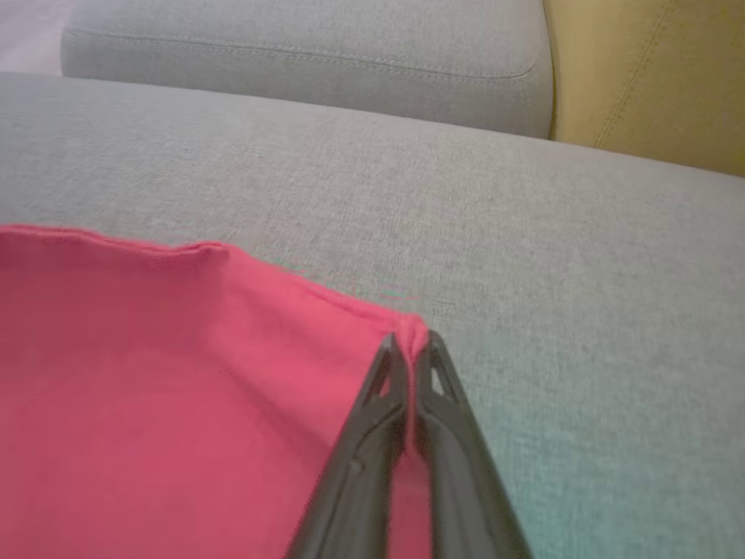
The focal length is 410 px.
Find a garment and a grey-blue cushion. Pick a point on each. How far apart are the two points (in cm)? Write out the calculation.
Garment: at (122, 376), depth ≈ 14.0 cm
Grey-blue cushion: at (418, 49), depth ≈ 39.6 cm
Offset in the image plane ≈ 30.3 cm
Depth offset = 39.6 − 14.0 = 25.6 cm
Total distance = √(offset in the image plane² + depth offset²) = √(30.3² + 25.6²) = 39.7 cm
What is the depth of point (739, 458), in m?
0.15
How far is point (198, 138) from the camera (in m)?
0.24
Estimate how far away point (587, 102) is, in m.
0.39
